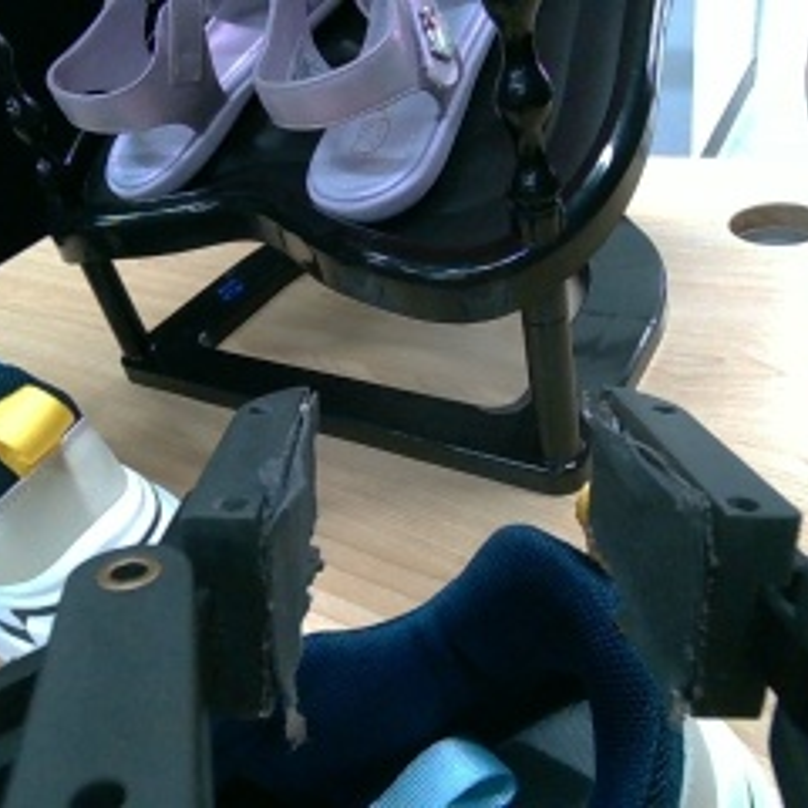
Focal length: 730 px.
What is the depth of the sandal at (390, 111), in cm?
25.5
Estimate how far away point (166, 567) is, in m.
0.070
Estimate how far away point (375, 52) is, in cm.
21.8
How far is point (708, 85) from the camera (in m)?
1.704
